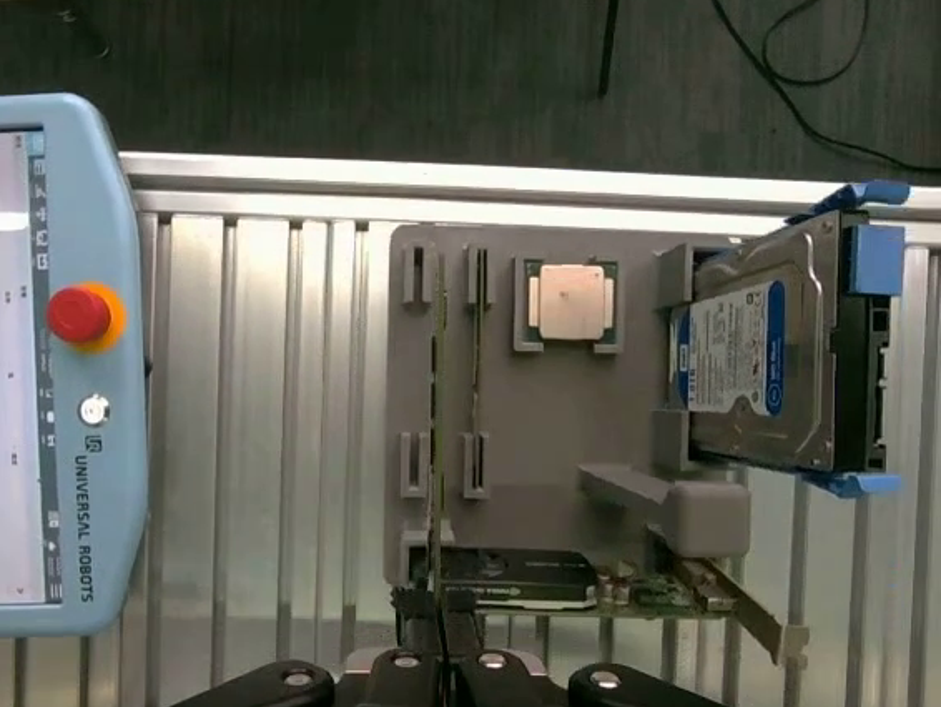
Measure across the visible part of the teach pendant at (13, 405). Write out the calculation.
Real size ≈ 29.5 cm
Edge pixels: (13, 95), (13, 637)
Size in pixels = 637 − 95 = 542 px
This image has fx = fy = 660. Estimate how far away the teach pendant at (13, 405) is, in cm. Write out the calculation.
Depth = focal length × real size ÷ size in pixels = 660 × 29.5 ÷ 542 = 35.9 cm
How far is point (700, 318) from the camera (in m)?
0.351
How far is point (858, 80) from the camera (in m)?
1.263
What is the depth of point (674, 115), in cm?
124.6
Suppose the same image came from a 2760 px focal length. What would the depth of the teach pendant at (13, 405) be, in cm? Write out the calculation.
Depth = focal length × real size ÷ size in pixels = 2760 × 29.5 ÷ 542 = 150.2 cm
